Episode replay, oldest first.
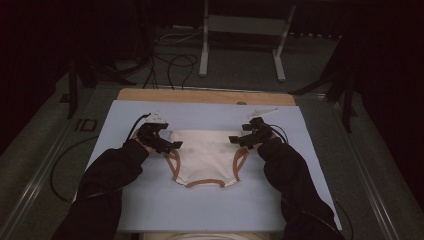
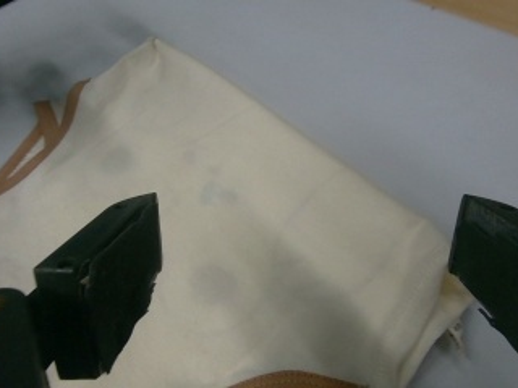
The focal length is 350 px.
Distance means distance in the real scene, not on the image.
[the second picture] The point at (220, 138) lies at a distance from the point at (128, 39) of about 167 mm.
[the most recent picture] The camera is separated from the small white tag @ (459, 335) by 135 mm.
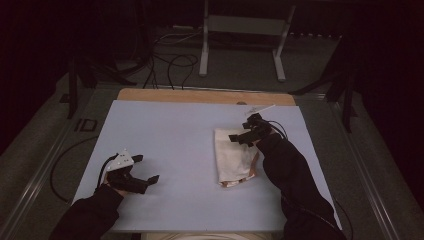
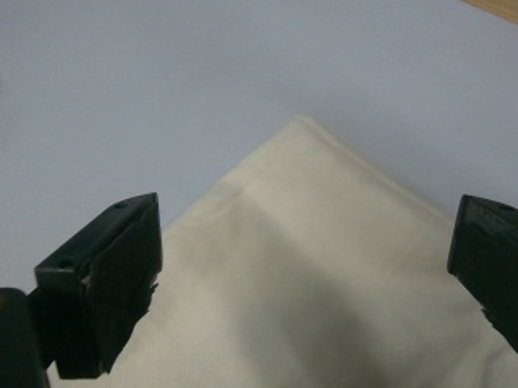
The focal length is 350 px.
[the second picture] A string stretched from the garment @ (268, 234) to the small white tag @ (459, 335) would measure 92 mm.
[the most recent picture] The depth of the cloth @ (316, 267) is 164 mm.
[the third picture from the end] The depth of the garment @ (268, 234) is 176 mm.
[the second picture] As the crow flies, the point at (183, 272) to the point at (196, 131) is 96 mm.
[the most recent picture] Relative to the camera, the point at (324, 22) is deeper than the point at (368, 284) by 87 mm.
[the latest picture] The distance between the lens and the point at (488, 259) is 80 mm.
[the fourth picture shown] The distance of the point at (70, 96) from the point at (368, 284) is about 238 mm.
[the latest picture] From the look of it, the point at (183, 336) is 159 mm from the camera.
